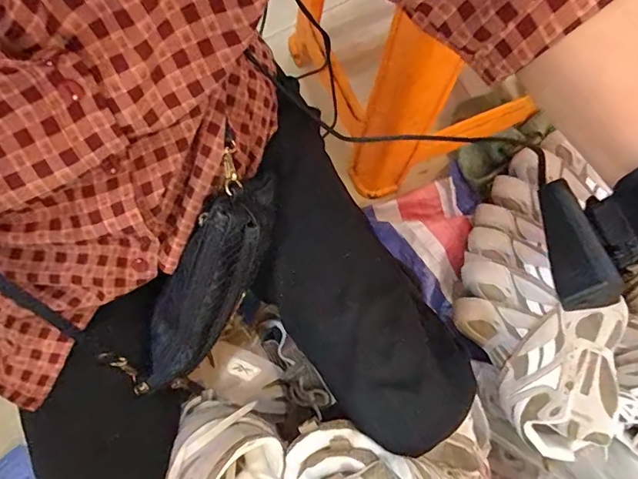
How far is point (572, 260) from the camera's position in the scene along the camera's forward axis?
0.800 ft

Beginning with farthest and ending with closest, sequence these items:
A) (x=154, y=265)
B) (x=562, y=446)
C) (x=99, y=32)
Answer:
(x=562, y=446) → (x=154, y=265) → (x=99, y=32)

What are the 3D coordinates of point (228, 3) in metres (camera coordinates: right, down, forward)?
(-0.049, -0.129, 0.245)

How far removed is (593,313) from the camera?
0.62 m

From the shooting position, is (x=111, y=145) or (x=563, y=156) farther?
(x=563, y=156)

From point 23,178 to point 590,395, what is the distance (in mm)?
676

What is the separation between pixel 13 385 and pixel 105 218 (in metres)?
0.18

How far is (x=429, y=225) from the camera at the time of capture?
0.81m

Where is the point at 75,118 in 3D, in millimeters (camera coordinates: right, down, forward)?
(-140, -70, 260)

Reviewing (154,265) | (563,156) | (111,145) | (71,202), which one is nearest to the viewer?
(111,145)

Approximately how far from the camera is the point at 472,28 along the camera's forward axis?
10.05 inches

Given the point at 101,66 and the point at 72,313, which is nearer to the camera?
the point at 101,66

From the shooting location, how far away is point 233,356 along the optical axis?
0.51 meters

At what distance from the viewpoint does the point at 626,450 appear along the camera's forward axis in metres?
0.66

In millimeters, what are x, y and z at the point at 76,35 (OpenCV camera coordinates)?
(-130, -109, 241)

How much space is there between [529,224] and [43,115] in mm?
673

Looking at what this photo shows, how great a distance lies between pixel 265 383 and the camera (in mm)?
518

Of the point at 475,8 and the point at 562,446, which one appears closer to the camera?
the point at 475,8

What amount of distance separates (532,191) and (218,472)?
63.3 cm

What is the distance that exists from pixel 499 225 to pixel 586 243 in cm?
52.9

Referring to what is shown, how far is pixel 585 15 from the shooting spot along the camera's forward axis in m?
0.22

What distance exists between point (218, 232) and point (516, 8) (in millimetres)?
233

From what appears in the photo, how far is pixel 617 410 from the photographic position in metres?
0.59
